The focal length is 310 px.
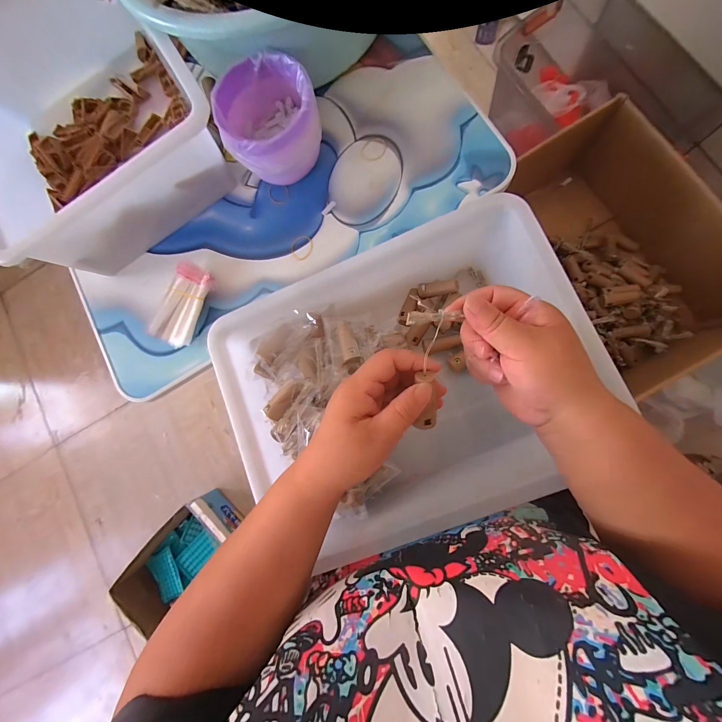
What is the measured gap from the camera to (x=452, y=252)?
0.389 meters

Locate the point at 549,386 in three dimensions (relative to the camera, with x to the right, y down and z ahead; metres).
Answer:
(0.128, 0.017, 0.209)

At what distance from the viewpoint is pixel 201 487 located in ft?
3.232

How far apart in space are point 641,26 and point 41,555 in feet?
6.998

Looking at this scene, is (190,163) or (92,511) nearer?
(190,163)

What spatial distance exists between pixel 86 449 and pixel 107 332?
853mm

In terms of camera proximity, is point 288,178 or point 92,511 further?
point 92,511

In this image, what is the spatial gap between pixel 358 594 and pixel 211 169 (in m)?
0.474

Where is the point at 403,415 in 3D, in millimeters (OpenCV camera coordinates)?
(31, 39, 224)

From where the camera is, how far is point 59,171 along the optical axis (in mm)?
451

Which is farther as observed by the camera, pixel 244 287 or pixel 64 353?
pixel 64 353

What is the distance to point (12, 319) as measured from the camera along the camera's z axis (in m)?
1.130

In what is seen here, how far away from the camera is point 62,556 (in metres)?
0.983

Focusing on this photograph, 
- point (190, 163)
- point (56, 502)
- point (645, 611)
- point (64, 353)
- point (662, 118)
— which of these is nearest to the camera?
point (645, 611)

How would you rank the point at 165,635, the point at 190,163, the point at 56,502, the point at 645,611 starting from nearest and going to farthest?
the point at 645,611
the point at 165,635
the point at 190,163
the point at 56,502

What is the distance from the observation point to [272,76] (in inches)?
14.30

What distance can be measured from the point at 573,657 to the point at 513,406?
0.143 metres

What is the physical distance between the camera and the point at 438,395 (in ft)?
0.852

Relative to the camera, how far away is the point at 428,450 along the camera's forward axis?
39.0cm

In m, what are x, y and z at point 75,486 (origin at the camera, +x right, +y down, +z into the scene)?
(-0.911, 0.400, 0.987)

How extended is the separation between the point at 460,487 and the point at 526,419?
124 mm

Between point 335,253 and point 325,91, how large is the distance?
22.7 cm

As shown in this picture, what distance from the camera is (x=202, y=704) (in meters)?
0.198
